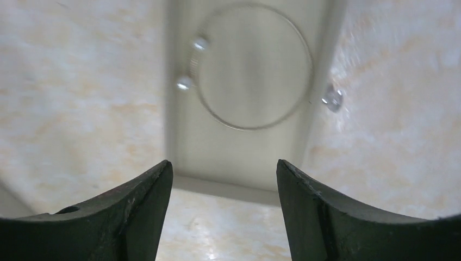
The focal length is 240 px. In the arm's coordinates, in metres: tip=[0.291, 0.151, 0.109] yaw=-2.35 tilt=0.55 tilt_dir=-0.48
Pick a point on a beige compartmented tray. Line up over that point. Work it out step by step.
Beige compartmented tray: at (241, 118)
Spot straight below the gripper: (242, 121)
Offset right in the image: about -0.001 m
Offset up in the image: about 0.003 m
Image right, in the arm's axes = (cos(yaw), sin(yaw)) = (cos(-2.35), sin(-2.35)) = (-0.703, -0.711)
Image up, in the arm's axes = (-sin(yaw), cos(yaw)) = (0.711, -0.703)
Move = offset right * image right + offset up * image up = -0.001 * (-0.703, -0.711) + 0.003 * (0.711, -0.703) = (0.003, -0.001) m
New position = tip + move = (0.291, 0.151) + (0.003, -0.001) = (0.294, 0.150) m
Length of the move = sqrt(0.003^2 + (-0.001)^2) = 0.003 m
Lined up before moving (within 0.02 m)? 0.003 < 0.02, so yes
